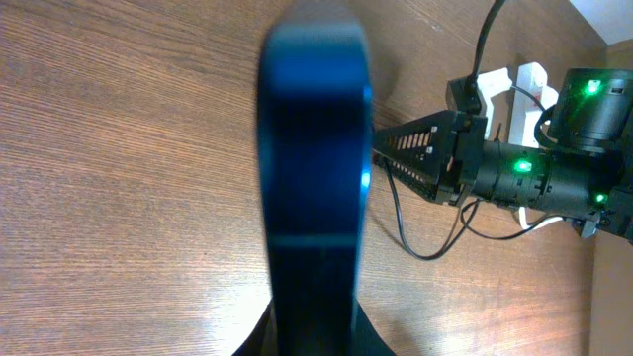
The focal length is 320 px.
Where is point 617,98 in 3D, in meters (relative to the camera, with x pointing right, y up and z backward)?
(0.238, 0.064, -0.252)

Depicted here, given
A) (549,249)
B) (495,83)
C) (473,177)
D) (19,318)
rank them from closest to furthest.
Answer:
(19,318)
(473,177)
(495,83)
(549,249)

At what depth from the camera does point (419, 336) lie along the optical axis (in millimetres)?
423

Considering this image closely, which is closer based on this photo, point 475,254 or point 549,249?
point 475,254

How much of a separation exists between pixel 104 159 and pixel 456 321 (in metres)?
0.483

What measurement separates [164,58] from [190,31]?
3.4 cm

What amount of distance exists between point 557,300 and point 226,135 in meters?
0.735

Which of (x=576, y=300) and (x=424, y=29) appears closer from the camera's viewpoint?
(x=424, y=29)

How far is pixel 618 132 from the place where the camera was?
0.841ft

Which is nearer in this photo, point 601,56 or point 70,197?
point 70,197

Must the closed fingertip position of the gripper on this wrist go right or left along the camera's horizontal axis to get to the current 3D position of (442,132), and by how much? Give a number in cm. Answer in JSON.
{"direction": "right", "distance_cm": 11.7}

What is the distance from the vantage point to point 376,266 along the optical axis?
38.1cm

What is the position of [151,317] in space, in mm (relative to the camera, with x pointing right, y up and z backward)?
(-132, -111, -254)

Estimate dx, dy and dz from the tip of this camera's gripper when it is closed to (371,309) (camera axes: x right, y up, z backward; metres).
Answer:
(0.065, -0.120, -0.282)

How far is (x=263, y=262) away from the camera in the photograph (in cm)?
30.5

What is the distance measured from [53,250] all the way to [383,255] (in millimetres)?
313

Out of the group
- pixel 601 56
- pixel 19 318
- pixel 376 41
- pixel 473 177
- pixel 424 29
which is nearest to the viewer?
pixel 19 318

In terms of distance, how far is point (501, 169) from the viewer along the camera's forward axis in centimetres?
28.7

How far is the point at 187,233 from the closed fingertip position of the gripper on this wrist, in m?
0.204

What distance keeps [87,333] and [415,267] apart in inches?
13.78

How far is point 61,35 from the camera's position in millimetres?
223

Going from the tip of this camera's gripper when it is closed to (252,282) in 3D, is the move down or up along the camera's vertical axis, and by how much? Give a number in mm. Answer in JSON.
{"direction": "down", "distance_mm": 63}

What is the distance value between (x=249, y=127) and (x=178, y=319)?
17.6 cm

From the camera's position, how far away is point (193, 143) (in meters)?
0.271

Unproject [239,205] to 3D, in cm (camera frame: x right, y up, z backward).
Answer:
(-7.0, -2.4, -29.2)

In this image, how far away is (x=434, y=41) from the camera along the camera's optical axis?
0.441 meters

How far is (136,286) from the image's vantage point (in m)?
0.248
